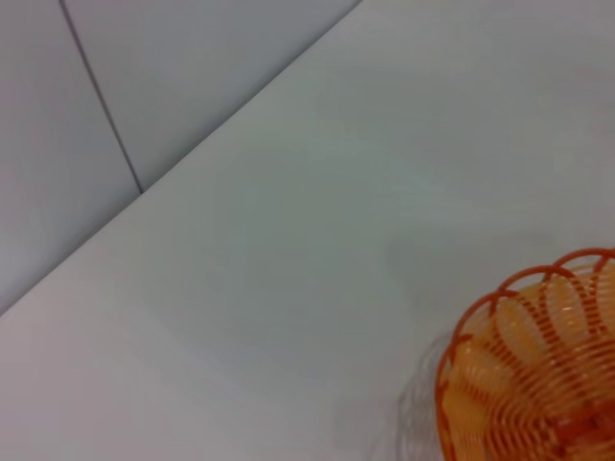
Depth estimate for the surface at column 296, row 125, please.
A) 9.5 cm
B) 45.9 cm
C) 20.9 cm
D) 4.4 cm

B

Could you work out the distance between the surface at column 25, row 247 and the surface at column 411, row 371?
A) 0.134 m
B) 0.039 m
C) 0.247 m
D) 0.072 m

C

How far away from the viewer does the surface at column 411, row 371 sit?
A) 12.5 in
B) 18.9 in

A

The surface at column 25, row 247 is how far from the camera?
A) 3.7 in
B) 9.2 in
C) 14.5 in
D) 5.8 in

C

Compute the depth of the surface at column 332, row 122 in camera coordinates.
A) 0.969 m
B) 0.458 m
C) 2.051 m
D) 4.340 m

B

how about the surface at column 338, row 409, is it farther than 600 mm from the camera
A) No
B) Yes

A

